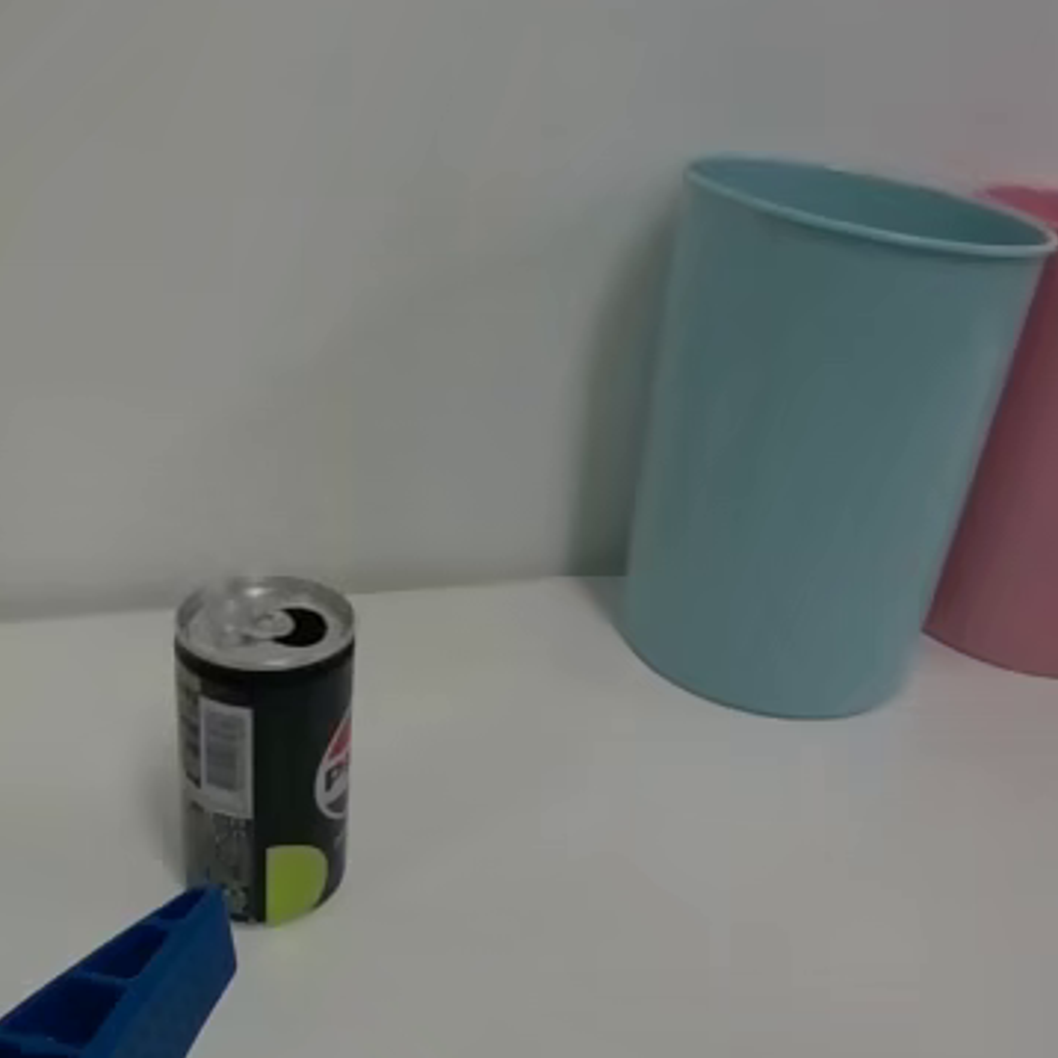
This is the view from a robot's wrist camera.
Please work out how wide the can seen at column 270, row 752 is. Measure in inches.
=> 2.0 inches
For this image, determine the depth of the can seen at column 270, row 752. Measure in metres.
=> 0.343 metres
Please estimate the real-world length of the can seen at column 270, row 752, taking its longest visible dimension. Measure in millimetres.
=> 111 millimetres
